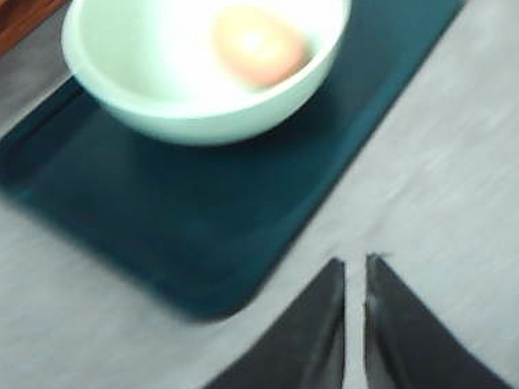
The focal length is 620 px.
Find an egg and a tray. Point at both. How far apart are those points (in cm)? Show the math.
Egg: pixel (256, 44), depth: about 31.8 cm
Tray: pixel (198, 222), depth: about 30.5 cm
Gap in the image plane: about 9.2 cm
Depth gap = 31.8 - 30.5 = 1.3 cm
Straight-line distance = sqrt(gap in the image plane^2 + depth gap^2) = sqrt(9.2^2 + 1.3^2) = 9.3 cm
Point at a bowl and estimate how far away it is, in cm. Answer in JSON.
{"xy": [137, 49], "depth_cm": 33.9}
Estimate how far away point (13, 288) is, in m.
0.289
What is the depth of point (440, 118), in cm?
34.7
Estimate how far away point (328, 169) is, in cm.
32.2
